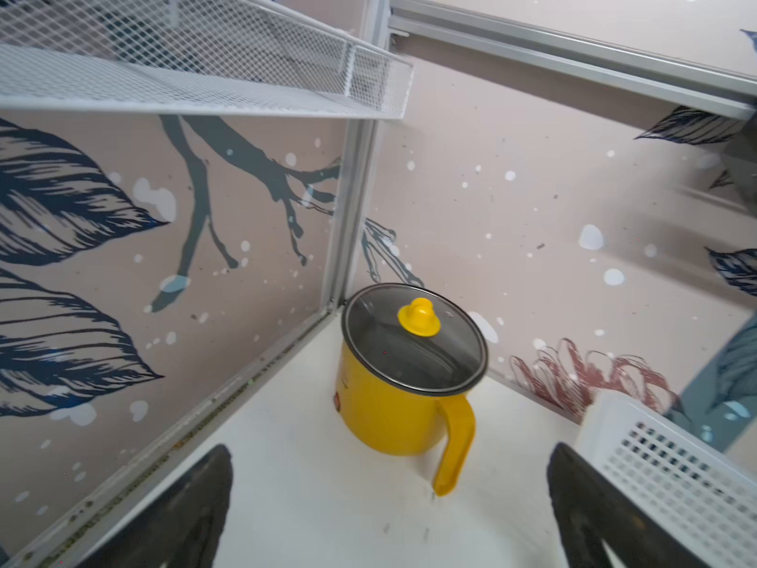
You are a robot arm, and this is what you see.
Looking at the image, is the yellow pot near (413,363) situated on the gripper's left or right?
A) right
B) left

A)

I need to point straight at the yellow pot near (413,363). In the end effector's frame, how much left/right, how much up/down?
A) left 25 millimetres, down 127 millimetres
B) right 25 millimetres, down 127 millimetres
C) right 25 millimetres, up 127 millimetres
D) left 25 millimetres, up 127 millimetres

B)

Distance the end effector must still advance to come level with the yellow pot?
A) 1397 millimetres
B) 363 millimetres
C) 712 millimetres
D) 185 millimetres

D)

